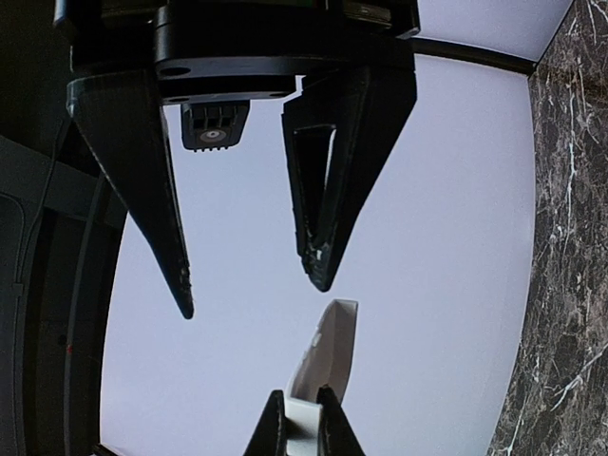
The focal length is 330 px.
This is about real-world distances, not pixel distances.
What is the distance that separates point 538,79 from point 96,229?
271.8 cm

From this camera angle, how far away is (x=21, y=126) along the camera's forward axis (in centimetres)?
157.3

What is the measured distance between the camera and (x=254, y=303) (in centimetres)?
66.1

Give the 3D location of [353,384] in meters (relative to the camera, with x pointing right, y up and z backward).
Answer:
(0.113, -0.304, -0.584)

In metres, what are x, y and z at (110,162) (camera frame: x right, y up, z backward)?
(-0.042, 0.015, -0.064)

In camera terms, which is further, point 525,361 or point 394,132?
point 525,361

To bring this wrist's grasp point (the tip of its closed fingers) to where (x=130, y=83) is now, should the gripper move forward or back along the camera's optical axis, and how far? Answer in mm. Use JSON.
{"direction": "back", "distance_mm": 35}

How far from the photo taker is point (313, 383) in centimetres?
8.4

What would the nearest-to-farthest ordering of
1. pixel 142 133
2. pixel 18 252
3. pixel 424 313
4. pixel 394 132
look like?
1. pixel 142 133
2. pixel 394 132
3. pixel 424 313
4. pixel 18 252

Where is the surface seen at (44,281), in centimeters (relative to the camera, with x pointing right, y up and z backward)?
(-181.7, -37.7, -184.5)

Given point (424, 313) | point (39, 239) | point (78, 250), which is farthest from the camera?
point (78, 250)

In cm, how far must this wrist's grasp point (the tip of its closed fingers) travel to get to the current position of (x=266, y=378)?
59.5

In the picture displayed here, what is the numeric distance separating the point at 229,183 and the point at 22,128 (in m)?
1.985

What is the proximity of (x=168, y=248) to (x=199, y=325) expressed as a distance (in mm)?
660

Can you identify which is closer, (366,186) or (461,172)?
(366,186)

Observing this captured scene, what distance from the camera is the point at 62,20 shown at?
0.047m

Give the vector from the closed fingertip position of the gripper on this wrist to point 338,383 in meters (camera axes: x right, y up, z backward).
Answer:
(0.011, 0.006, -0.001)

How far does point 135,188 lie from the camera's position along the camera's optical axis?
0.070 meters

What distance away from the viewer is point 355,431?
564 mm

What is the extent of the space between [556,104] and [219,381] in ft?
2.887

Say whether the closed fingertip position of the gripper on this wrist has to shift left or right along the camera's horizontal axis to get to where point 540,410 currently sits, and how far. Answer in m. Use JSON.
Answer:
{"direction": "right", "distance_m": 0.365}

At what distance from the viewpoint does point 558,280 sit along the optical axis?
0.395m

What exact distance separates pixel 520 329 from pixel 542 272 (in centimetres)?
13.6

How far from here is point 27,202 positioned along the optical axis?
1657 mm

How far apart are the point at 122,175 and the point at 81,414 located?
3.195m

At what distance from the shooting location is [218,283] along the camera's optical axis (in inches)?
27.01

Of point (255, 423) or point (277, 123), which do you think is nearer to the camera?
point (255, 423)
